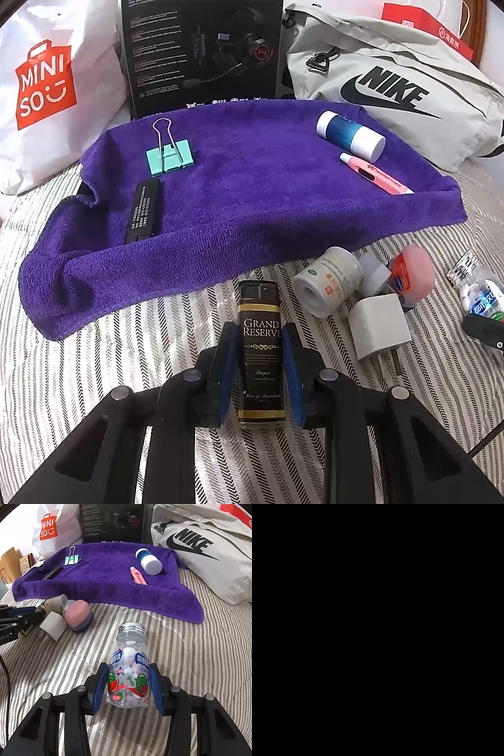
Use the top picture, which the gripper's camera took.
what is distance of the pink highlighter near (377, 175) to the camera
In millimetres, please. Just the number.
196
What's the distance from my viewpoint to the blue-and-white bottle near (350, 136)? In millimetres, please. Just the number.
219
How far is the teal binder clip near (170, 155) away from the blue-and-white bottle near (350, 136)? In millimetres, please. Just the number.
184
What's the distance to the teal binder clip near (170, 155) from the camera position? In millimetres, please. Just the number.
203
